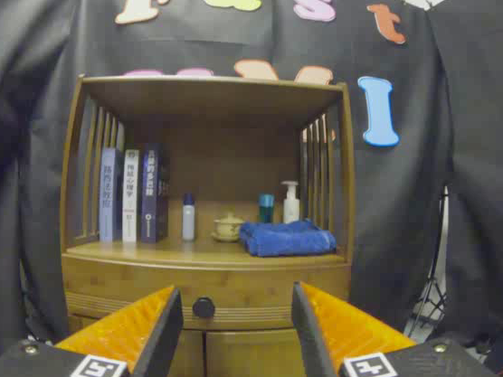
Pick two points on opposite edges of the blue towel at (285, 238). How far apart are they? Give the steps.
Physical span ≈ 18.7 cm
Endpoints: (242, 240), (333, 236)
Apparent span = √((333 - 242)² + (240 - 236)²) = 91 px
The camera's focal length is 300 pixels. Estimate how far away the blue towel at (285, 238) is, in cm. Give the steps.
Distance = focal length × physical span / apparent span = 300 × 18.7 / 91 = 61.6 cm
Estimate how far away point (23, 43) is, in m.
0.658
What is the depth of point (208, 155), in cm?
87.5
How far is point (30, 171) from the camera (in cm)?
74.4
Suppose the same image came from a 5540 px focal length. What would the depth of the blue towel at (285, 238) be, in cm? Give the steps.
Distance = focal length × physical span / apparent span = 5540 × 18.7 / 91 = 1138.4 cm
